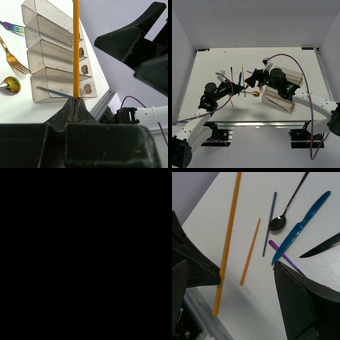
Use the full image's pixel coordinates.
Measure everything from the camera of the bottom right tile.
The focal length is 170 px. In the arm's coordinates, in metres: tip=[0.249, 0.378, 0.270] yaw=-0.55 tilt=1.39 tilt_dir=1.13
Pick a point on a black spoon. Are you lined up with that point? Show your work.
Black spoon: at (278, 222)
Where the gripper would land if lowered vertically: (302, 302)
Gap right in the picture ≈ -0.022 m
Gap up in the picture ≈ 0.189 m
Picture right, in the arm's axes = (cos(yaw), sin(yaw)) = (cos(-0.55), sin(-0.55)) = (0.853, -0.523)
Picture up, in the arm's axes = (-sin(yaw), cos(yaw)) = (0.523, 0.853)
Move = gap right · picture right + gap up · picture up = -0.022 · (0.853, -0.523) + 0.189 · (0.523, 0.853) = (0.080, 0.173) m
New position = tip + move = (0.249, 0.378) + (0.080, 0.173) = (0.329, 0.551) m
Length of the move = √(0.080² + 0.173²) = 0.191 m
Lined up (within 0.02 m)? 0.191 ≥ 0.02, so no
